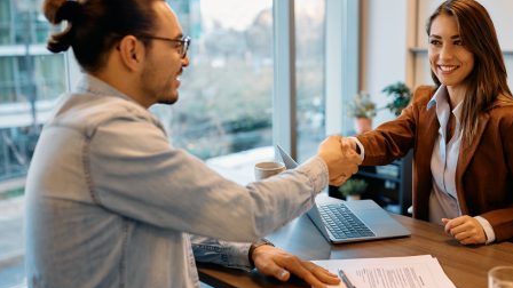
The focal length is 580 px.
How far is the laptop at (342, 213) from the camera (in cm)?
158.2
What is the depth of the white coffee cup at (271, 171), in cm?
155.3
